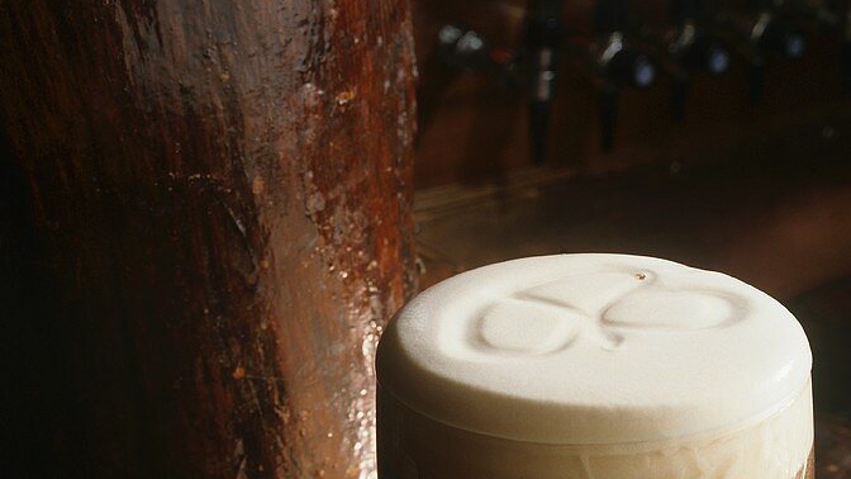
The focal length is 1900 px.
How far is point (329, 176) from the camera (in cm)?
51.2
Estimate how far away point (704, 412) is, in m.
0.44
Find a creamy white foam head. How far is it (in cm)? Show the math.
Position in the image: (597, 393)
Edges: (383, 388), (809, 397)
Span in pixels = √((809 − 383)² + (397 − 388)²) = 426 px
True span ≈ 10.1 cm
Depth = focal length × true span / span in pixels = 1900 × 10.1 / 426 = 45.0 cm
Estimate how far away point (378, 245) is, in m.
0.53
